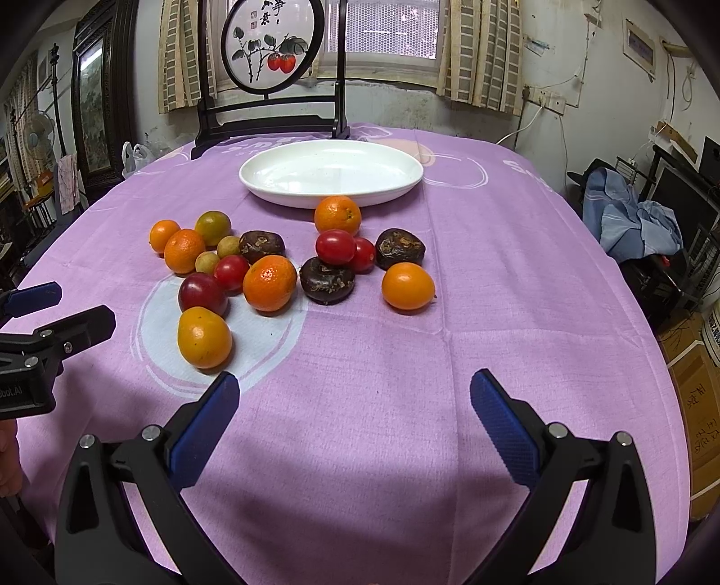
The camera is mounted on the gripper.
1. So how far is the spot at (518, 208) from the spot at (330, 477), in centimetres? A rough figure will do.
39
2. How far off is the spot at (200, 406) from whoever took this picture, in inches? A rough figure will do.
3
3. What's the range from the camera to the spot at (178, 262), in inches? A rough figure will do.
8
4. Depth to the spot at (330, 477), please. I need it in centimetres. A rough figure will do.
12
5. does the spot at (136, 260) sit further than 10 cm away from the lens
yes
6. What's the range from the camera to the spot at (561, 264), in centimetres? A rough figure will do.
25
